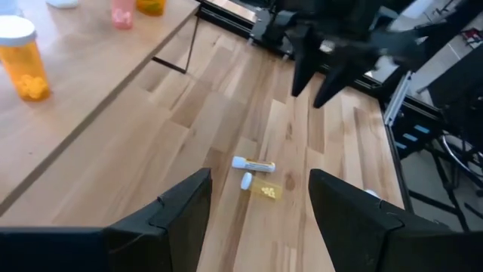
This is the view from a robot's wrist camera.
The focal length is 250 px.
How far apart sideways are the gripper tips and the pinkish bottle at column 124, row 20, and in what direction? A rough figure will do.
left: 15 cm
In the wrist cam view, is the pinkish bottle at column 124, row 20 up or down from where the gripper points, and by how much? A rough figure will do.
up: 9 cm
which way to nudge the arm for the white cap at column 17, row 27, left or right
left
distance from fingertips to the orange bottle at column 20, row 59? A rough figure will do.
approx. 20 cm
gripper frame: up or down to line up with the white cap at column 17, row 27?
up
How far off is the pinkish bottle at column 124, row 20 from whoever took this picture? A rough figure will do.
approx. 29 cm
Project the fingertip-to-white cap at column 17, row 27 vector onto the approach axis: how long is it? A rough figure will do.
approx. 9 cm
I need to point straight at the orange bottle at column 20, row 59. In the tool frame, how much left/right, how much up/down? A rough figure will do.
left: 17 cm, up: 5 cm
